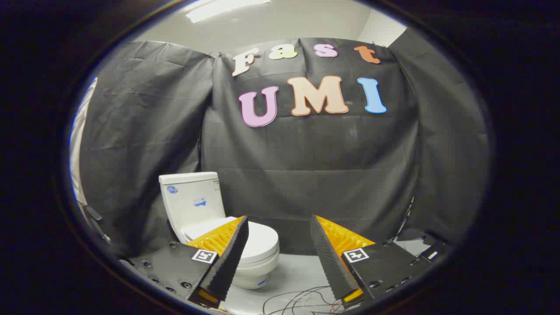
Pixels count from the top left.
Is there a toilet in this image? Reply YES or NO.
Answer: YES
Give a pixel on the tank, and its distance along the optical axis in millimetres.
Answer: (192, 201), 614 millimetres
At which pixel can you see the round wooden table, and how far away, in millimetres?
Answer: not in view
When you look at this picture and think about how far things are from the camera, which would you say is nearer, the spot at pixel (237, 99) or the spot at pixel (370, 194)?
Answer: the spot at pixel (370, 194)
